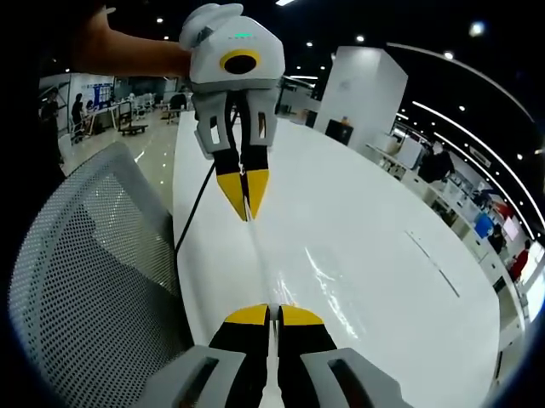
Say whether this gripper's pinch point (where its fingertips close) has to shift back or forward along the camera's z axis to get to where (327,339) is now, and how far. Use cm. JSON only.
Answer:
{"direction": "back", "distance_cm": 6.1}

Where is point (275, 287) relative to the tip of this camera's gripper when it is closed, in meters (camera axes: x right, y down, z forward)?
(-0.007, 0.039, 0.102)

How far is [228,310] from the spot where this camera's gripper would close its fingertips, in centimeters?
10.3

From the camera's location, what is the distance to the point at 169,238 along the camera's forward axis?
269 mm

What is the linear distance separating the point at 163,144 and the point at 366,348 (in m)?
3.508

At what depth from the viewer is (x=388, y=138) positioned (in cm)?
191.4

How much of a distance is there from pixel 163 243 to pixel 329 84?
2903 millimetres

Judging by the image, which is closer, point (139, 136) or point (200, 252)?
point (200, 252)

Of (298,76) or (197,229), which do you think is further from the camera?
(298,76)

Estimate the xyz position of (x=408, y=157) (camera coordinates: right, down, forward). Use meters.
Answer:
(1.702, -0.753, 1.691)

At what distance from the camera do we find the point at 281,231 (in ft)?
1.053

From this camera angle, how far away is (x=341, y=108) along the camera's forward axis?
6.984 ft

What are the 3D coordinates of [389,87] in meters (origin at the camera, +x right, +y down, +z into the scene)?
(1.807, -2.006, 1.781)

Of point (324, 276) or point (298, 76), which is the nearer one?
point (324, 276)

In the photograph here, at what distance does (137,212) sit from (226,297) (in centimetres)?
18.8

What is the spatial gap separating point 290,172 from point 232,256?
0.363 m

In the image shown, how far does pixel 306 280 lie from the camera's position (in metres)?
0.250

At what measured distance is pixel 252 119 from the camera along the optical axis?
0.148 meters

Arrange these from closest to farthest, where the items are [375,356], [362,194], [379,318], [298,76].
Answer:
1. [375,356]
2. [379,318]
3. [362,194]
4. [298,76]

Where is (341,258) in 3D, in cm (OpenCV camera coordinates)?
(12.5, 7.4, 30.2)

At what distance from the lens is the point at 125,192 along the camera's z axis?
0.205 meters

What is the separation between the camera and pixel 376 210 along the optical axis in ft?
1.641

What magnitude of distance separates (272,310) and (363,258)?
0.272 m

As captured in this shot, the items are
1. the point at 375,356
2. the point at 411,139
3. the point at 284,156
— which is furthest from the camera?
the point at 411,139

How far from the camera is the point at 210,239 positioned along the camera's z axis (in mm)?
268

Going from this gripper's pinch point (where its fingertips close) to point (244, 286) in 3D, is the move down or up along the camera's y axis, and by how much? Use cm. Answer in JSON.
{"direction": "down", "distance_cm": 3.4}

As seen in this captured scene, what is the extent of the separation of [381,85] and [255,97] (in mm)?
2970
